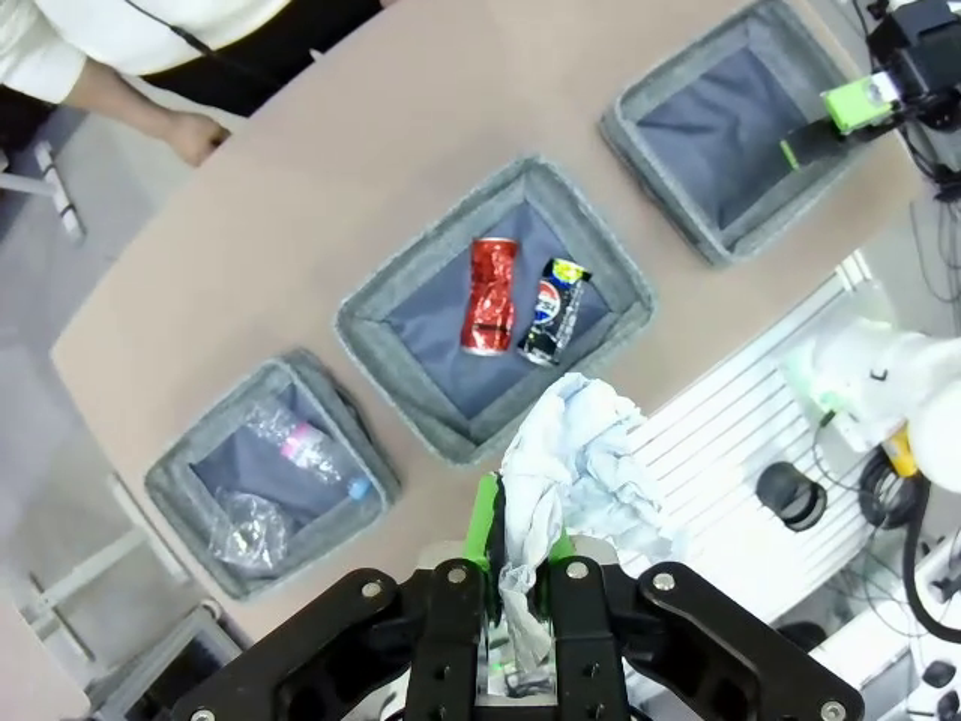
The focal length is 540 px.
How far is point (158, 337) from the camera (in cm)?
64.8
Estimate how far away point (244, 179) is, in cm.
61.1
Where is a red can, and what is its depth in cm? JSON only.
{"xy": [485, 337], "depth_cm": 57.5}
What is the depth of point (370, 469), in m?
0.583
